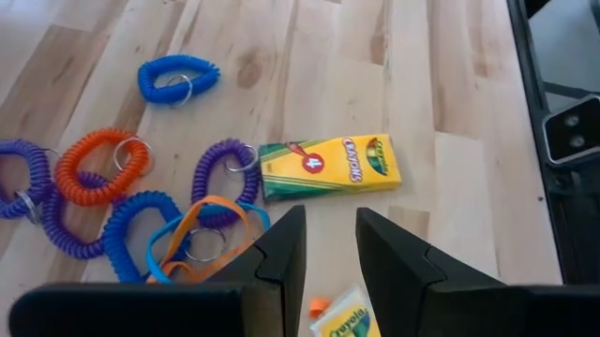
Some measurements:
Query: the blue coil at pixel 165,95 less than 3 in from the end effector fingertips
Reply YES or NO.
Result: NO.
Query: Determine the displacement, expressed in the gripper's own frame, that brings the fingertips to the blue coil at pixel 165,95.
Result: Left by 10.7 cm, up by 3.3 cm, forward by 12.2 cm.
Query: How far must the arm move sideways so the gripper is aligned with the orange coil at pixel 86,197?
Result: Left by 13.0 cm.
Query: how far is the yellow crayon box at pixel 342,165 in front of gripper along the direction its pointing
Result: About 10.2 cm.
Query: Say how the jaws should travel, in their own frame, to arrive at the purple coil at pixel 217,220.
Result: Left by 6.2 cm, down by 3.7 cm, forward by 6.9 cm.
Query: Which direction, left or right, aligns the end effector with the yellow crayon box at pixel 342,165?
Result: Right.
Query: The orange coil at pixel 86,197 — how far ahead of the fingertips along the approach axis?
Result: About 5.6 cm.
